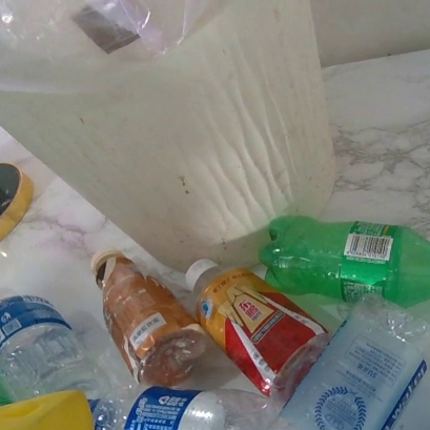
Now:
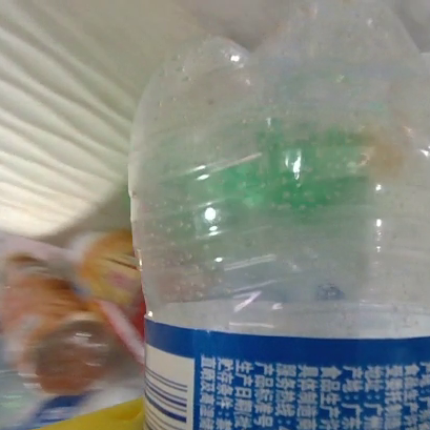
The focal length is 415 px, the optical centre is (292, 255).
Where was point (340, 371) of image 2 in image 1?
moved
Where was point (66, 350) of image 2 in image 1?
[170, 350]
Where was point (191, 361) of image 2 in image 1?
moved
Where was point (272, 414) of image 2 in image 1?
moved
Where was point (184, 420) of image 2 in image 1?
moved
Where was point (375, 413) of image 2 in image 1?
moved
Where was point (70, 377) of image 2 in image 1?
[163, 373]
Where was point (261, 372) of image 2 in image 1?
moved
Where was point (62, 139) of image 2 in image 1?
[235, 190]
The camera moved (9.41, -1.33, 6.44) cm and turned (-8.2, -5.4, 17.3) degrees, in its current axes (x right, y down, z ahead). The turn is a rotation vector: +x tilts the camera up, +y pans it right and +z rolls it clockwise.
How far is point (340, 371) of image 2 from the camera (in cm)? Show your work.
In image 1: it moved, so can't triangulate
Depth ≈ 5.5 cm
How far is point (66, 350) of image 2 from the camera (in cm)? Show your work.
In image 1: (170, 350)
Lens distortion: small
With the camera's turn undone = (170, 350) rotated by (8.2, 5.4, -17.3) degrees = (237, 313)
Shift in x = 237 − 66 = 171 px
Pixels from centre = 237 − 292 = -55 px
Depth = (focal length × move right − pixels from centre × move ahead) / shift = (415 × 9.41 − (-55) × 6.44) / 171 = (3905.15 − (-354.2)) / 171 = 4259.35 / 171 = 24.9 cm
